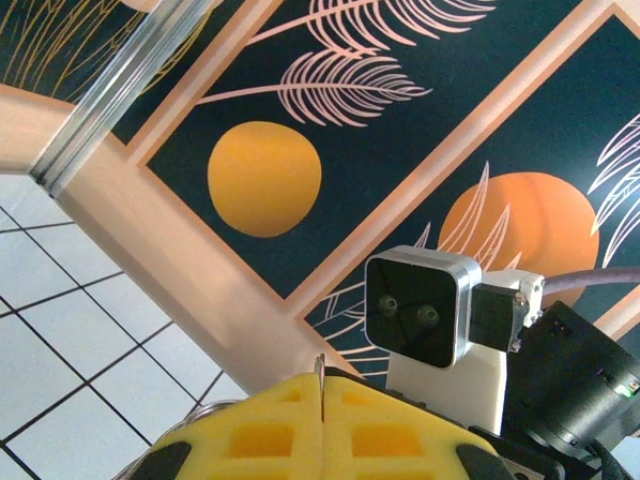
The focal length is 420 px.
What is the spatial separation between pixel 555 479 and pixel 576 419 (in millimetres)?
67

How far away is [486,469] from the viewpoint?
0.058 meters

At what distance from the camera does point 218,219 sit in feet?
2.186

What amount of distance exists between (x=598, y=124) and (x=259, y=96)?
1.590 feet

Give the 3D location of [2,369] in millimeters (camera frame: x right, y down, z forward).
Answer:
(-272, 110, 353)

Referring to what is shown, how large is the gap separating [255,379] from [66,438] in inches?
14.20

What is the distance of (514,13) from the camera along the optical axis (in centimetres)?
58.4

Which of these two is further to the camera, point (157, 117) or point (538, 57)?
point (157, 117)

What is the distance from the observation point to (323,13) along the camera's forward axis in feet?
2.000

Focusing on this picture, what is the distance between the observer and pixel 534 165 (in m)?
0.608

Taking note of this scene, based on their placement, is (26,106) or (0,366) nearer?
(0,366)

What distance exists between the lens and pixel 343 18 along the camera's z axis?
60.8cm

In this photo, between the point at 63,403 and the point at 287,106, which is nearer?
the point at 63,403

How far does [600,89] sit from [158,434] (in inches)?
27.73

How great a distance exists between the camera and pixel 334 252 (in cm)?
65.6

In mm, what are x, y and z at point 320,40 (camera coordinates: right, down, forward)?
(1, -290, 615)

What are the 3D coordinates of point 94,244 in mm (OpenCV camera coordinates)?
(-320, 7, 593)

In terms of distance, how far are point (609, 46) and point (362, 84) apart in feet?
1.102

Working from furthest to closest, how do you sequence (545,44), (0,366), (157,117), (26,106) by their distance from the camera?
(157,117) → (545,44) → (26,106) → (0,366)

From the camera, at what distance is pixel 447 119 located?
61.2 centimetres

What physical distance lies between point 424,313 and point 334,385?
3.59 inches

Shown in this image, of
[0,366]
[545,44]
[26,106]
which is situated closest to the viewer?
[0,366]

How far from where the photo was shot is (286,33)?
0.619 meters
